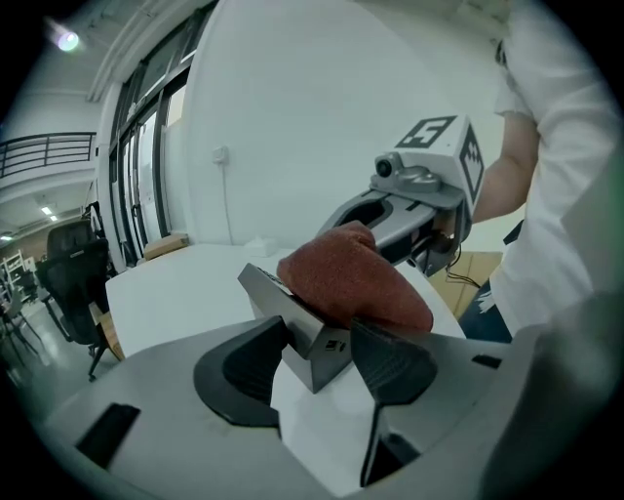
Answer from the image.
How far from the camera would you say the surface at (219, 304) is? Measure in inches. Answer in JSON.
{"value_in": 11.0}
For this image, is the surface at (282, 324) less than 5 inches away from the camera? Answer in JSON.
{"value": true}
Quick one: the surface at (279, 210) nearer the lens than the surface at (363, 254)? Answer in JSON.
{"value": false}
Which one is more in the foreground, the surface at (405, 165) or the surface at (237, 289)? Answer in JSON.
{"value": "surface at (405, 165)"}
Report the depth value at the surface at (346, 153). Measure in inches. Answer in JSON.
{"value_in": 20.2}
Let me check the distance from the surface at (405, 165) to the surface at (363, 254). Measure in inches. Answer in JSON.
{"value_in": 4.2}
